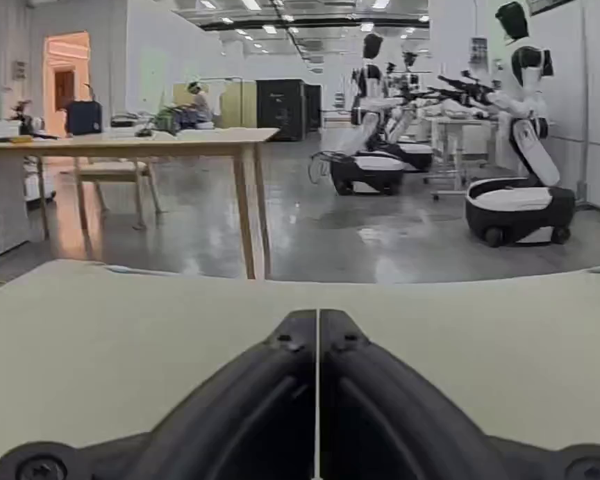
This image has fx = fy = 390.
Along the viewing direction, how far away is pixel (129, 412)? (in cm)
~53.7 centimeters
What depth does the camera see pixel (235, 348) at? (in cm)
~72.8 centimeters
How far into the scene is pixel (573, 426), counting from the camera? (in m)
~0.445 meters
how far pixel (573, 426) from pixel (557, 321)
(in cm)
~31.7 centimeters
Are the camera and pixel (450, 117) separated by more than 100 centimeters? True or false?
true
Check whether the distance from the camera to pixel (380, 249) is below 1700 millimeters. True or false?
false
